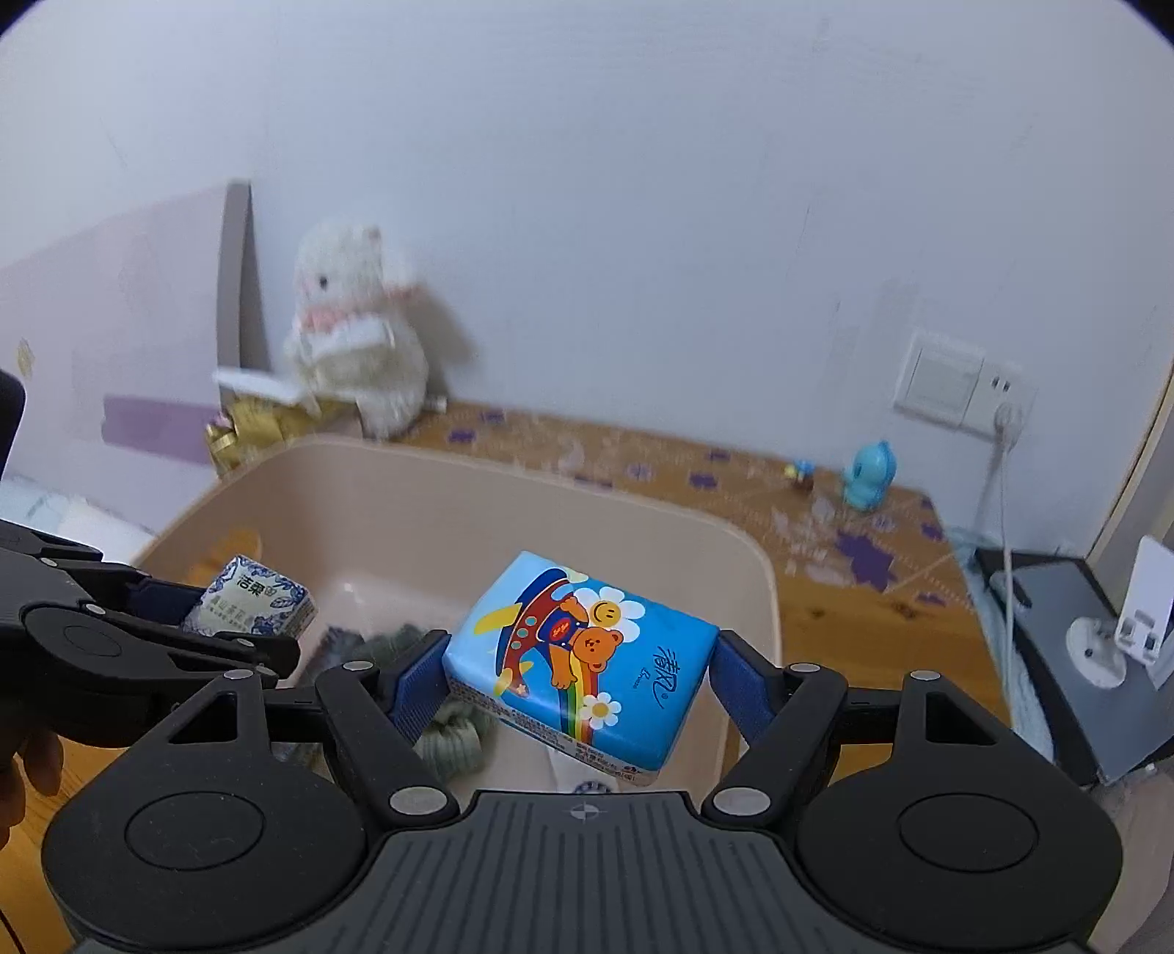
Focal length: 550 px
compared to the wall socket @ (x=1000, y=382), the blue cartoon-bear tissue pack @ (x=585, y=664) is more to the left in this shot.
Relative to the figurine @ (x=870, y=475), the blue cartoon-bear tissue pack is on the left in the image.
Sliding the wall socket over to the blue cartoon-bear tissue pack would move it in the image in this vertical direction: down.
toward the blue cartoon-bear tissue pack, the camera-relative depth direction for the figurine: closer
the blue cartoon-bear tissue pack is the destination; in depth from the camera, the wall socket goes closer
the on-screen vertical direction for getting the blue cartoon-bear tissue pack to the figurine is up
